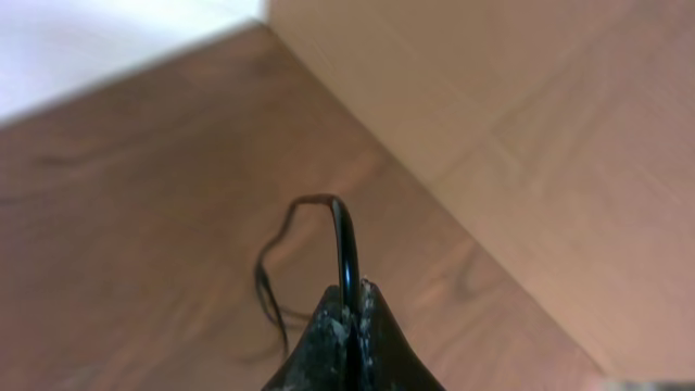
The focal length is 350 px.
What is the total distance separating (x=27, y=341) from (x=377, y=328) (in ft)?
1.455

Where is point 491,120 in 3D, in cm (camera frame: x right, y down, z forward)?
(18.3, -9.2, 43.6)

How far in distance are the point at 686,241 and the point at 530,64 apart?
0.246m

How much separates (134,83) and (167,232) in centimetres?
23.3

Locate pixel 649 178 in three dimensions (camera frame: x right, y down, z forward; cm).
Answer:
(31.1, -1.6, 35.5)

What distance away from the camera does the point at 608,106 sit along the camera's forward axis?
1.123 ft

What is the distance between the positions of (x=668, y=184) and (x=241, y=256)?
47.1 cm

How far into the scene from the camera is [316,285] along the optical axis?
1.500 ft

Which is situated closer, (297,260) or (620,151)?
(620,151)

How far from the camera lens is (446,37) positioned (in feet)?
1.351

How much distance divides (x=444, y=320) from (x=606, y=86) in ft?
1.107

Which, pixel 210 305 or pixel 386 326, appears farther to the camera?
pixel 210 305

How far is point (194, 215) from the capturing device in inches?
17.68

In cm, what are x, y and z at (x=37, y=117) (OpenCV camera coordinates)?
(-38.7, -9.6, 44.1)

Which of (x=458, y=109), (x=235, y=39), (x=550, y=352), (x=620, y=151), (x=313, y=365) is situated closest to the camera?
(x=313, y=365)

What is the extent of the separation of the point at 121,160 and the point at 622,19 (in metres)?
0.555

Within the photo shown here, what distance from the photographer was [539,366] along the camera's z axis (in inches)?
19.68

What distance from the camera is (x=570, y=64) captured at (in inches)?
13.46

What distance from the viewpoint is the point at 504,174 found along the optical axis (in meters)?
0.469

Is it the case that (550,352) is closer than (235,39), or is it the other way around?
(550,352)

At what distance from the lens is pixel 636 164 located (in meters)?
0.355

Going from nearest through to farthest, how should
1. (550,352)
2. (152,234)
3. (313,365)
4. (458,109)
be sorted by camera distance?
(313,365)
(152,234)
(458,109)
(550,352)

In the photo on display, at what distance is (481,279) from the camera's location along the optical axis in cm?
53.3
